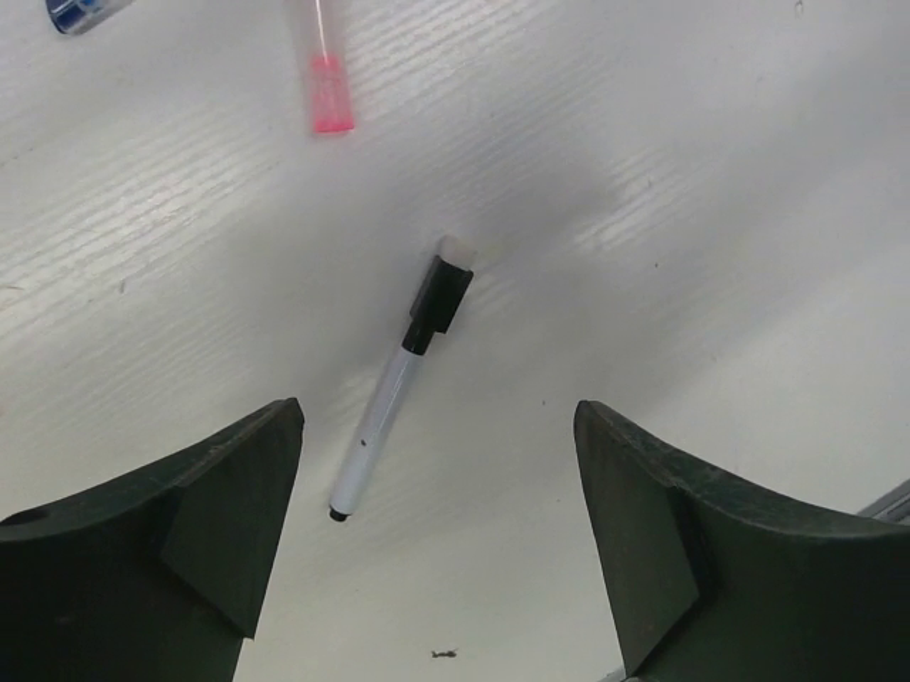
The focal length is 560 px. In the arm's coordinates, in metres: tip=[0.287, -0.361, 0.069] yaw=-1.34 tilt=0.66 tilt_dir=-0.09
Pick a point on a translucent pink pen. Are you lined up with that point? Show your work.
Translucent pink pen: pixel (330, 95)
Where the gripper would land if it went straight down: (409, 359)
Offset right in the image ≈ -0.021 m
Offset up in the image ≈ 0.085 m
Image right, in the arm's axes = (cos(yaw), sin(yaw)) = (cos(-1.34), sin(-1.34)) = (0.229, -0.973)
Image up, in the arm's axes = (-sin(yaw), cos(yaw)) = (0.973, 0.229)
Move = offset right × image right + offset up × image up = -0.021 × (0.229, -0.973) + 0.085 × (0.973, 0.229) = (0.078, 0.040) m
Goal = tip + move = (0.287, -0.361) + (0.078, 0.040) = (0.365, -0.321) m
Length of the move = √(0.078² + 0.040²) = 0.088 m
Lined up (within 0.02 m)? 0.088 ≥ 0.02, so no
